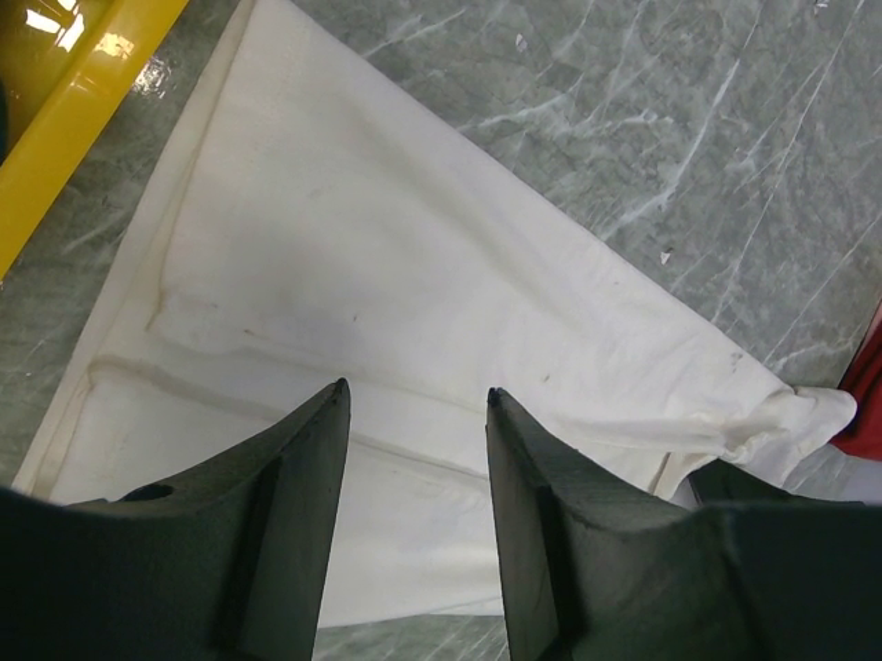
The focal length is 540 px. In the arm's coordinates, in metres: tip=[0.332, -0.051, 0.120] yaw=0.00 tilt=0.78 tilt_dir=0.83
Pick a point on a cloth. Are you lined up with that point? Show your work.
Cloth: at (323, 234)
Going straight down, the gripper lands at: (291, 305)
Error right in the image ≈ 0.016 m
Error up in the image ≈ 0.029 m
Image right, in the arm's axes = (cos(yaw), sin(yaw)) = (cos(0.00), sin(0.00)) = (1.000, 0.000)
Image up, in the arm's axes = (-sin(yaw), cos(yaw)) = (0.000, 1.000)
Move = error right × image right + error up × image up = 0.016 × (1.000, 0.000) + 0.029 × (0.000, 1.000) = (0.016, 0.029) m
Target = tip + move = (0.332, -0.051) + (0.016, 0.029) = (0.348, -0.022) m
Distance to move = √(0.016² + 0.029²) = 0.033 m
Lined up (within 0.02 m)? 0.033 ≥ 0.02, so no
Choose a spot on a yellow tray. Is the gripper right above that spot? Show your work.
Yellow tray: at (93, 58)
Going straight down, the gripper lands at: (291, 305)
Error right in the image ≈ -0.061 m
Error up in the image ≈ 0.085 m
Image right, in the arm's axes = (cos(yaw), sin(yaw)) = (cos(0.00), sin(0.00)) = (1.000, 0.000)
Image up, in the arm's axes = (-sin(yaw), cos(yaw)) = (0.000, 1.000)
Move = error right × image right + error up × image up = -0.061 × (1.000, 0.000) + 0.085 × (0.000, 1.000) = (-0.061, 0.085) m
Target = tip + move = (0.332, -0.051) + (-0.061, 0.085) = (0.271, 0.034) m
Distance to move = √((-0.061)² + 0.085²) = 0.105 m
Lined up (within 0.02 m)? 0.105 ≥ 0.02, so no
